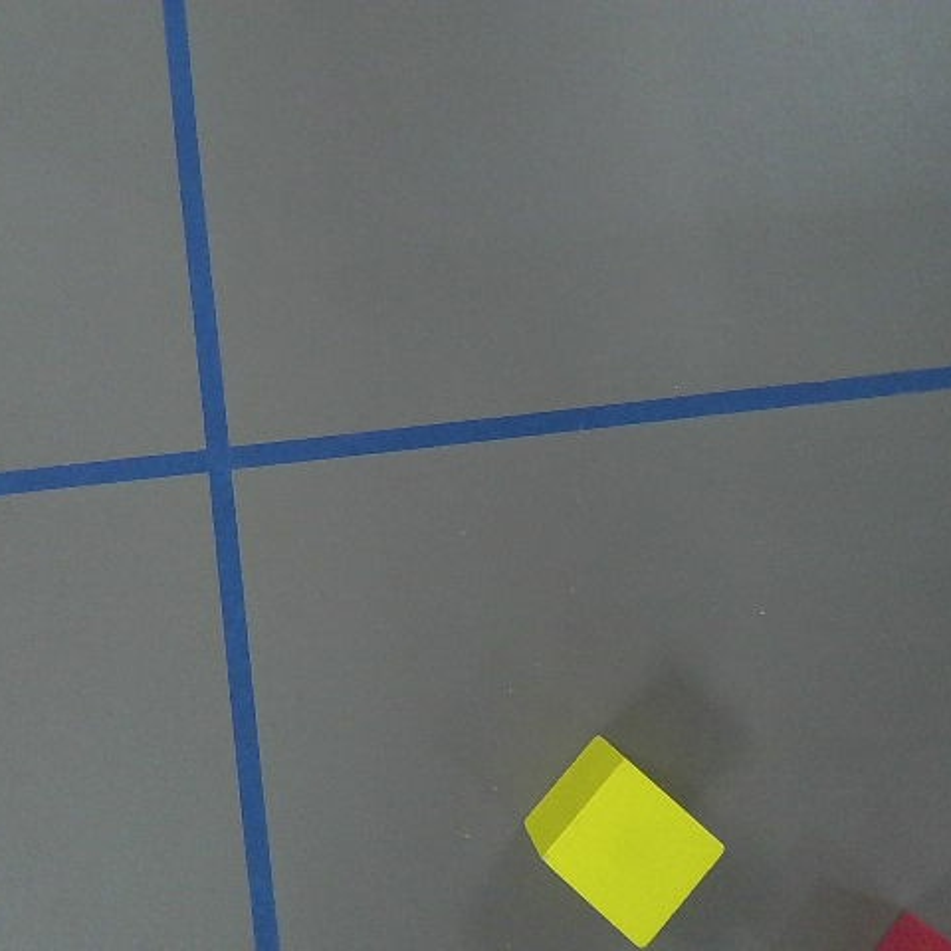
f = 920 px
Operator: Quick check: width of the yellow block?
Robot: 65 millimetres
Operator: What's the z-distance of the yellow block from the camera?
Robot: 346 millimetres
